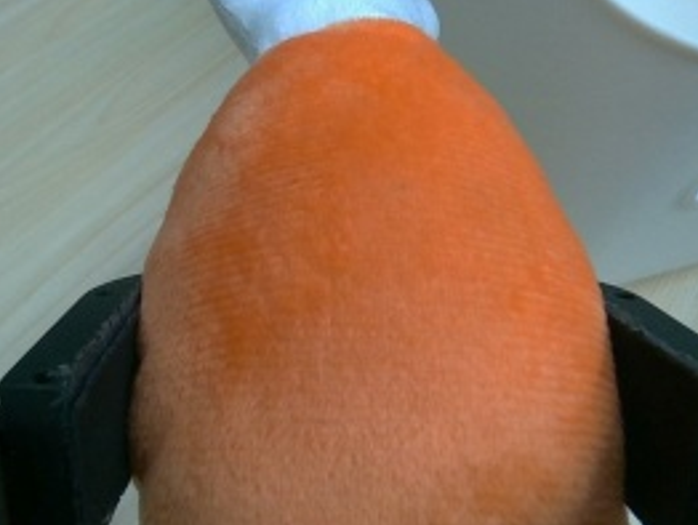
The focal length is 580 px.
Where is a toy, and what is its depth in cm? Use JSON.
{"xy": [379, 326], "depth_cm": 6.6}
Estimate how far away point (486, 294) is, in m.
0.068
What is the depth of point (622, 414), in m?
0.079
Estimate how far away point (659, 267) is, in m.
0.248
